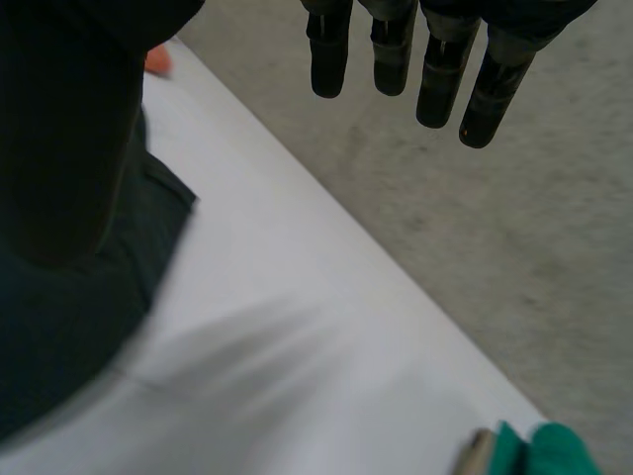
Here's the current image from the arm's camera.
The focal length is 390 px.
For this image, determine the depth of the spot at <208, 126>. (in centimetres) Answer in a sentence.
The depth is 58.3 cm.
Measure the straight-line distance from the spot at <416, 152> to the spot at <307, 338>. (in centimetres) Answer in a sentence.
They're about 40.6 cm apart.
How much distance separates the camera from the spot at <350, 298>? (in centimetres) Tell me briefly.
Estimated at 46.4 cm.
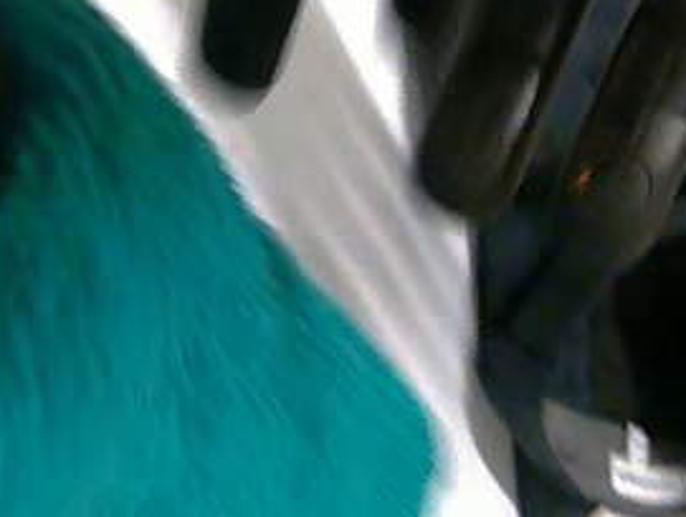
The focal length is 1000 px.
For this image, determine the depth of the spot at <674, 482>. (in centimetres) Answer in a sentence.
The depth is 50.6 cm.
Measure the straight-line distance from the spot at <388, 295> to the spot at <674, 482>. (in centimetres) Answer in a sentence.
They're about 22.1 cm apart.
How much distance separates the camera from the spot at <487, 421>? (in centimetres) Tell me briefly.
Estimated at 44.6 cm.
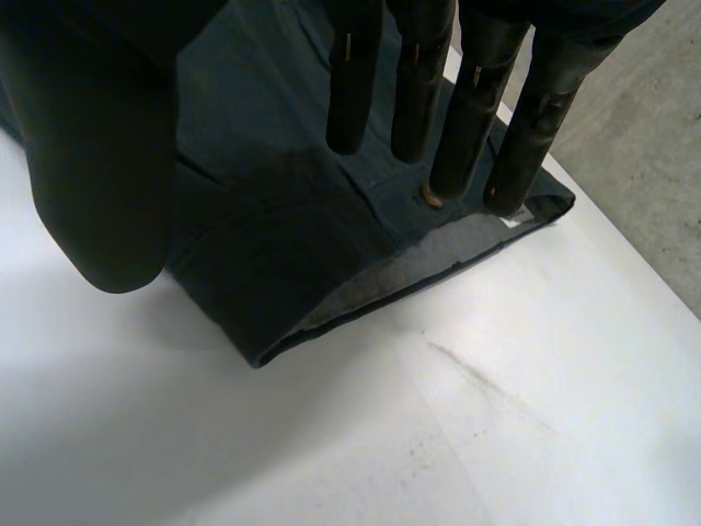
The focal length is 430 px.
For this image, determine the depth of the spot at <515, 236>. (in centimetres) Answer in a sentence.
The depth is 34.0 cm.
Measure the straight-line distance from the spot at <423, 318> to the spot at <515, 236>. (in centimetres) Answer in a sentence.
They're about 16.7 cm apart.
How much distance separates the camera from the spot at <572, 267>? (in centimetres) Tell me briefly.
Estimated at 37.5 cm.
